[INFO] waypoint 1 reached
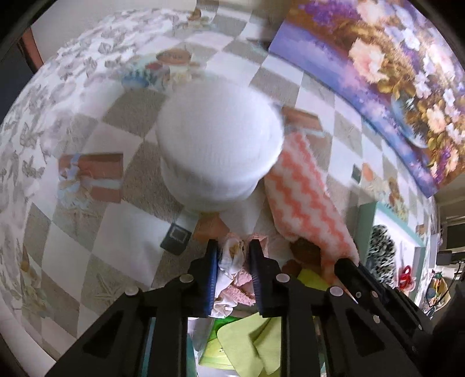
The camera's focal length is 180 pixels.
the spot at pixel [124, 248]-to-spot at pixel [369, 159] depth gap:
89 mm
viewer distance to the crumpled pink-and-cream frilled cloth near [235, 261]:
110 mm
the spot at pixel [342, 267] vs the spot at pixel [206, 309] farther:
The spot at pixel [342, 267]
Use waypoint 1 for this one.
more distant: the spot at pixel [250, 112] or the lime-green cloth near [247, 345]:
The lime-green cloth near [247, 345]
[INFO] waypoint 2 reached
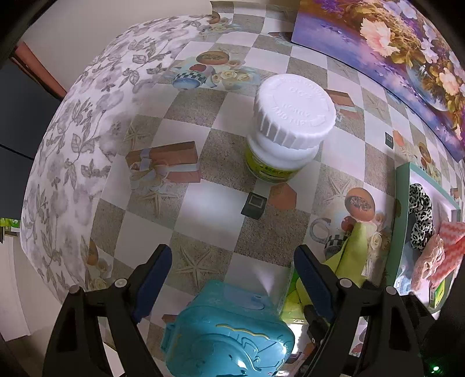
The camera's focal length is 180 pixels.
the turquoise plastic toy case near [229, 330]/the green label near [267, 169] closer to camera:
The turquoise plastic toy case
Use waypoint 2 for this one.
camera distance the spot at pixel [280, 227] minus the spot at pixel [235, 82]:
-30 mm
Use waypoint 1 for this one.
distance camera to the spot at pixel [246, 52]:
210 mm
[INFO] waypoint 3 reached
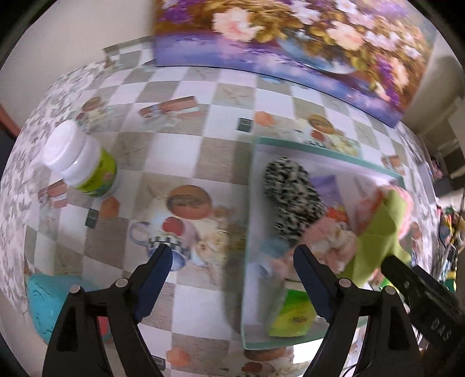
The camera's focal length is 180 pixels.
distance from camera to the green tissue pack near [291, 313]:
137 mm
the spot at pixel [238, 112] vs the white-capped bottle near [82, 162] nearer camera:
The white-capped bottle near [82, 162]
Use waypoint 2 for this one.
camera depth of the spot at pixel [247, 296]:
139 mm
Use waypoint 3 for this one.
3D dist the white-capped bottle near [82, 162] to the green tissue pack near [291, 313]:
245 mm
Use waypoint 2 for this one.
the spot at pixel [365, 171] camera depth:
181 mm
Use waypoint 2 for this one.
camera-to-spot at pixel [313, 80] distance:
204 mm
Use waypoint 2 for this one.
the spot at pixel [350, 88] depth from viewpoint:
201 mm
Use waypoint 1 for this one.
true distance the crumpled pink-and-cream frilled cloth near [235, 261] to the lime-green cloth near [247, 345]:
87 mm
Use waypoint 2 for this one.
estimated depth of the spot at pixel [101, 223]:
183 mm
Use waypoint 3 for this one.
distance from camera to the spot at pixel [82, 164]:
123 mm
